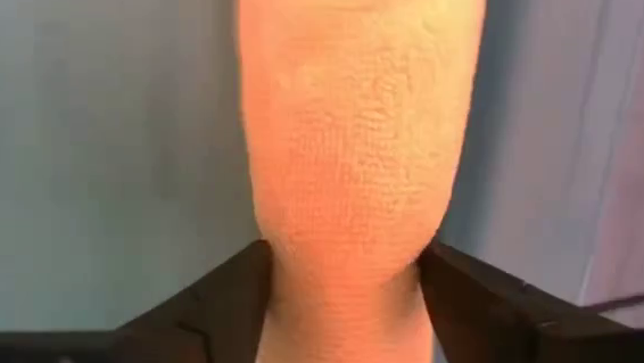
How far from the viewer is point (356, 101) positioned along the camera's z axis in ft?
0.272

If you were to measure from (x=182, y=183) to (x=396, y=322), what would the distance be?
7.7 centimetres

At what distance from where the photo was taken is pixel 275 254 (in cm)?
9.6

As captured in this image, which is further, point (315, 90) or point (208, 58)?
point (208, 58)

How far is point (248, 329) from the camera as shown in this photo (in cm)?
7.8

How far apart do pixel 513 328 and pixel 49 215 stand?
12.0 centimetres

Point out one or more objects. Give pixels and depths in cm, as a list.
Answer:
- orange roll (339, 244): 9.1 cm

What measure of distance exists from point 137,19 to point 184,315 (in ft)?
0.279

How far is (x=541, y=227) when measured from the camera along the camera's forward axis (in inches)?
7.93

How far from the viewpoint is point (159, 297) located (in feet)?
0.402

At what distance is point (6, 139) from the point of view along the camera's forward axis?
3.76 inches

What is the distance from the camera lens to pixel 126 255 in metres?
0.115

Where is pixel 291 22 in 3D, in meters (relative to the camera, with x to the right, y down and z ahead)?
(-0.007, -0.035, 0.080)

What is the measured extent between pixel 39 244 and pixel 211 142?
0.058 m

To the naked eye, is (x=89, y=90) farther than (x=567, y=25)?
No

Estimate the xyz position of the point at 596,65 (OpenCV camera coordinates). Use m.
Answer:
(0.137, -0.058, 0.189)

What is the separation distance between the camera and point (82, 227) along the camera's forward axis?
10.8cm

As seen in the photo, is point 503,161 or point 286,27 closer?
point 286,27
